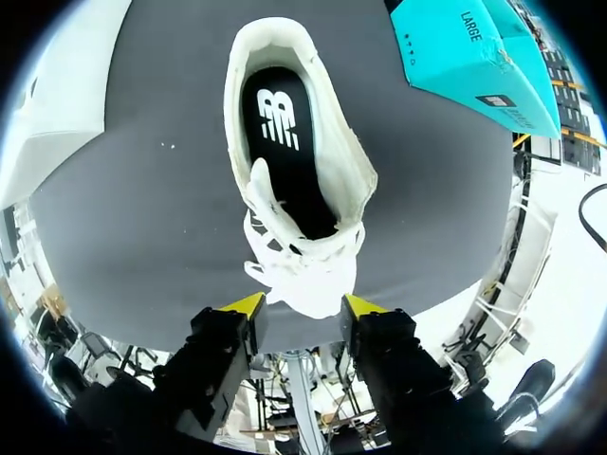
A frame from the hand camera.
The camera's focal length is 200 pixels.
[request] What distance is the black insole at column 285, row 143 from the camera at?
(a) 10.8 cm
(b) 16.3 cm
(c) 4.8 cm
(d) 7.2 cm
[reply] (b) 16.3 cm
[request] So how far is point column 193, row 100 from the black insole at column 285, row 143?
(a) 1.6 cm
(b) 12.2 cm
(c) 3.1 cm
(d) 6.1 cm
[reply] (b) 12.2 cm
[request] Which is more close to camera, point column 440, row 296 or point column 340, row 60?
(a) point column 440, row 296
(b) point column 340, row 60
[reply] (b) point column 340, row 60
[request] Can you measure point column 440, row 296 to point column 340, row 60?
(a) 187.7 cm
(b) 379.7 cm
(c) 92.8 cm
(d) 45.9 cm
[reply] (d) 45.9 cm
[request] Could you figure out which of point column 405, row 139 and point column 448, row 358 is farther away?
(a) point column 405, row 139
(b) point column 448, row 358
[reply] (b) point column 448, row 358
